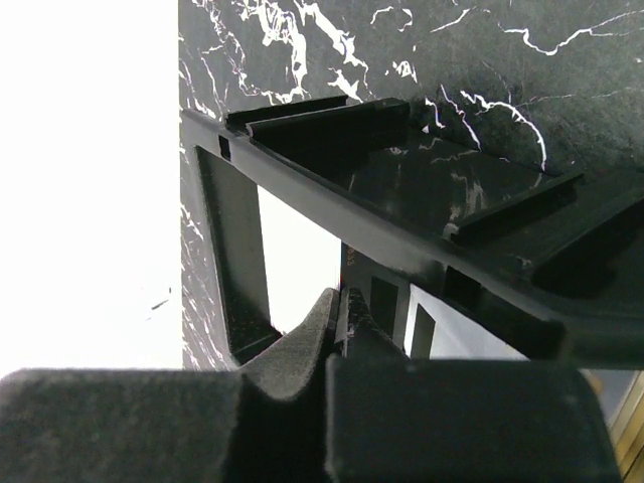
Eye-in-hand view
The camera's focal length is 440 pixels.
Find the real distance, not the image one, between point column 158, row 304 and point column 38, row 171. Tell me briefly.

distance from point column 158, row 304 to point column 38, row 171 is roughly 32.1 centimetres

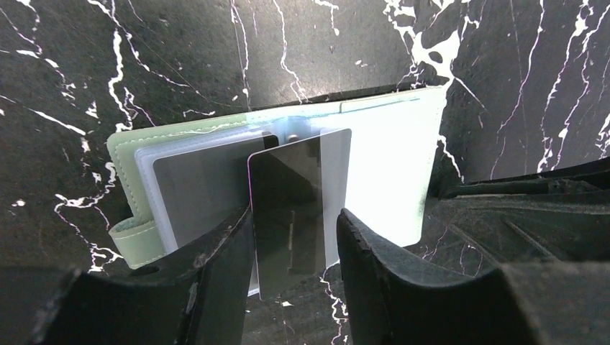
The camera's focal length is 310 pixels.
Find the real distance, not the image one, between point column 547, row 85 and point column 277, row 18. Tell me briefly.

distance from point column 547, row 85 to point column 277, row 18 is roughly 16.9 centimetres

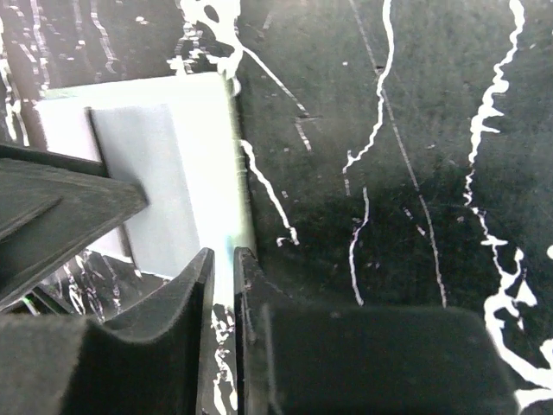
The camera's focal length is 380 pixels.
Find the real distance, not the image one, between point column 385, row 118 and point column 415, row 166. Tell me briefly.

distance from point column 385, row 118 to point column 415, row 166 is roughly 1.6 centimetres

